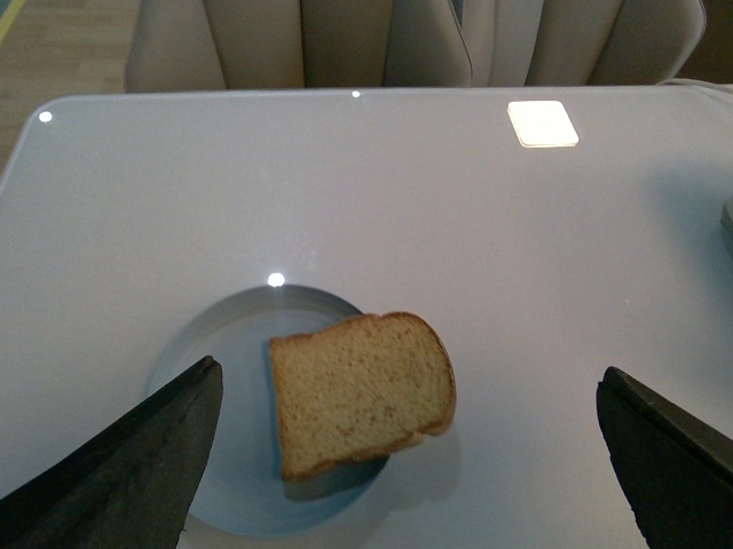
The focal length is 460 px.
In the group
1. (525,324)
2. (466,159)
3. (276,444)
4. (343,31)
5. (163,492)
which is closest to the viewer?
(163,492)

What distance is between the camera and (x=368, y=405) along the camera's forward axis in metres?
0.344

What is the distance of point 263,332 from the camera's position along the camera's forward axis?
40.4cm

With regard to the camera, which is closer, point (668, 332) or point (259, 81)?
point (668, 332)

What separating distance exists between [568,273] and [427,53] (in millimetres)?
376

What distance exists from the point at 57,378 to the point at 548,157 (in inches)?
22.60

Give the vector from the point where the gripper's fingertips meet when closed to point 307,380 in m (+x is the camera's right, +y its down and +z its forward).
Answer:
(-0.055, 0.057, 0.260)

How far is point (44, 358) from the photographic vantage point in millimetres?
393

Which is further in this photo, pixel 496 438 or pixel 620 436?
pixel 496 438

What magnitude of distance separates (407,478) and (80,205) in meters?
0.438

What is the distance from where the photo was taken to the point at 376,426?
1.098ft

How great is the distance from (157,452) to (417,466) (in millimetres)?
307

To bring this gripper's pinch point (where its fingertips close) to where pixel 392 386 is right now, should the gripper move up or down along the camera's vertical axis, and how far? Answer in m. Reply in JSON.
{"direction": "down", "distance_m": 0.059}

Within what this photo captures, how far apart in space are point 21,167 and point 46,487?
1.956 feet

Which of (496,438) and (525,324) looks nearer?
(496,438)

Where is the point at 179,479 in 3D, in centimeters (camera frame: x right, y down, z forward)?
(-3.4, 3.6, 8.2)

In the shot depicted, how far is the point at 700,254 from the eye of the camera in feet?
1.611

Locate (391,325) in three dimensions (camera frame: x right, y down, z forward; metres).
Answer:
(0.021, 0.037, 0.379)

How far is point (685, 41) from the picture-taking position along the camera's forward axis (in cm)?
70.6

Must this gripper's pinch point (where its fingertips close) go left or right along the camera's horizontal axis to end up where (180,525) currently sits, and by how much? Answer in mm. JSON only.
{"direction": "left", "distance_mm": 44}

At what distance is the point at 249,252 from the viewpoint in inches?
18.16

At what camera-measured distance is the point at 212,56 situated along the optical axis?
64.0 centimetres

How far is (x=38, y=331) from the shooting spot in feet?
1.336

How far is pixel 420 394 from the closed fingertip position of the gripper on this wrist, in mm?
252

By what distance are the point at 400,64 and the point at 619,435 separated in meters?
0.679

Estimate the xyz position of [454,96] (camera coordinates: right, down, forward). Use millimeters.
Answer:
(123, -257, 634)

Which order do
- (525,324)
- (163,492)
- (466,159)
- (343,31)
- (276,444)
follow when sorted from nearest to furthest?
(163,492) < (276,444) < (525,324) < (466,159) < (343,31)
